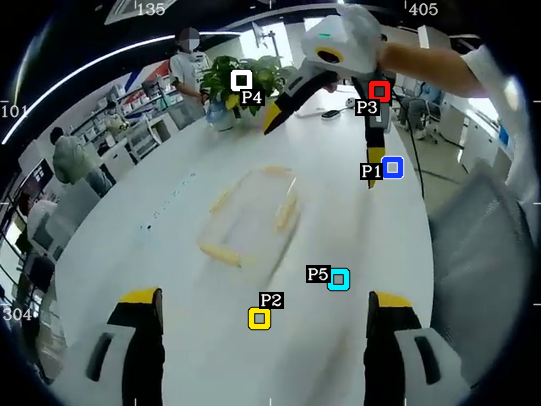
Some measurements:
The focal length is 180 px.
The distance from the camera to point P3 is 14.1 cm.
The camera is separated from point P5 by 22.3 cm.
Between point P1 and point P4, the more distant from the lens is point P4.
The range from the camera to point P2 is 20.6 cm.
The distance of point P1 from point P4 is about 56.8 cm.
